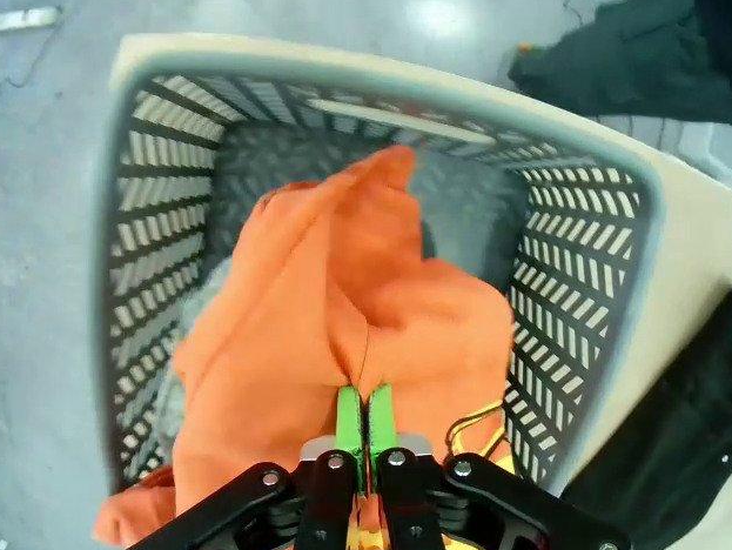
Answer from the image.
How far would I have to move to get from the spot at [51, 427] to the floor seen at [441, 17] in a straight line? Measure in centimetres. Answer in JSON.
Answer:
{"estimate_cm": 195.8}
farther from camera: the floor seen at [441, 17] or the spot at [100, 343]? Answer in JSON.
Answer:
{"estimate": "floor seen at [441, 17]"}
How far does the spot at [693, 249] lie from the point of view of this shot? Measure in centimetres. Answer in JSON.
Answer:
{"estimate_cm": 28.5}
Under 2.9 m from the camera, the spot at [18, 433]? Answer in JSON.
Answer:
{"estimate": true}
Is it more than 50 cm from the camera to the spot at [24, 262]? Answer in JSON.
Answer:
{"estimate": true}
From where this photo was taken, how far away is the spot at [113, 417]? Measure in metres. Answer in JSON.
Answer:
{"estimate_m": 0.166}
